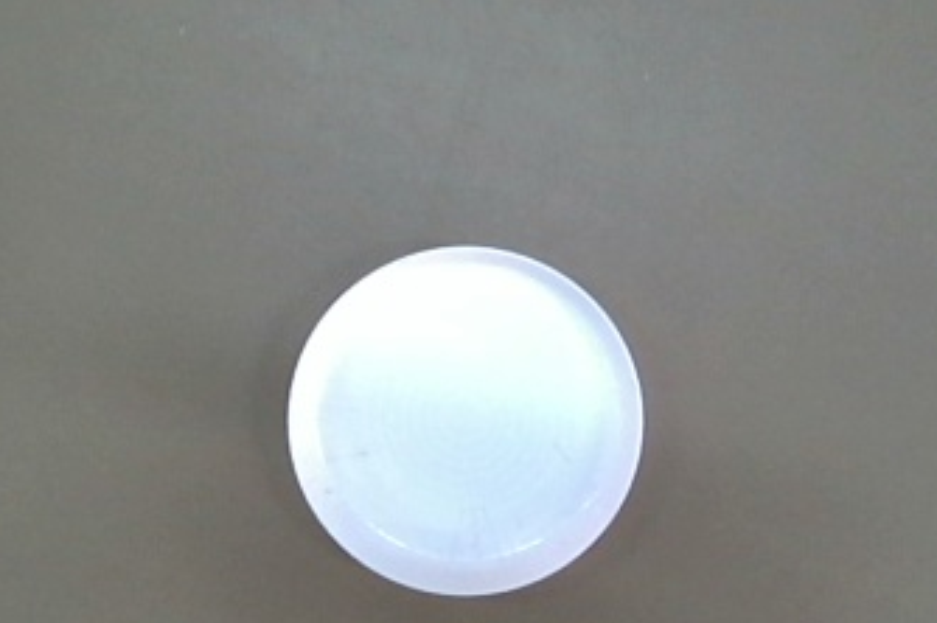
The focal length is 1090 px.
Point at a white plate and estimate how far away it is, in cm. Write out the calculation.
Location: (461, 419)
Opposite edges: (290, 420), (641, 420)
Apparent size = 641 - 290 = 351 px
True size ≈ 18.4 cm
Depth = focal length * true size / apparent size = 1090 * 18.4 / 351 = 57.1 cm
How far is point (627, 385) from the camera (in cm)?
56.5
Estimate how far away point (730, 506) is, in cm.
58.8
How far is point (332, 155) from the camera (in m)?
0.569
